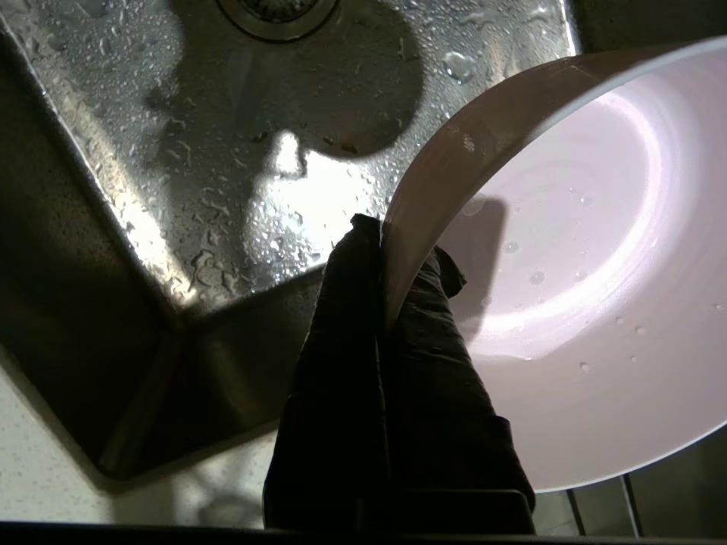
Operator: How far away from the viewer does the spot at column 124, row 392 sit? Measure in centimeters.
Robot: 38.0
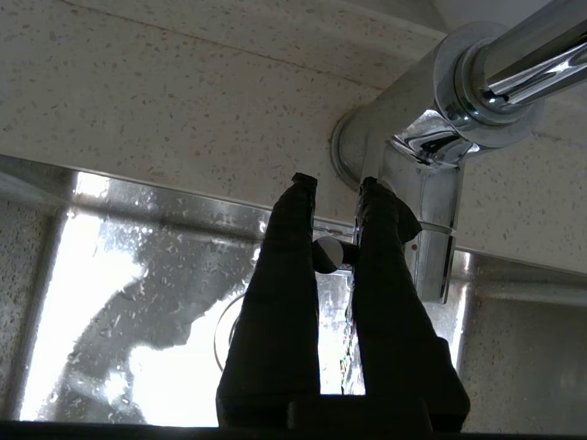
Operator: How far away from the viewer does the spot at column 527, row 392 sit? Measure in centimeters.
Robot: 36.1
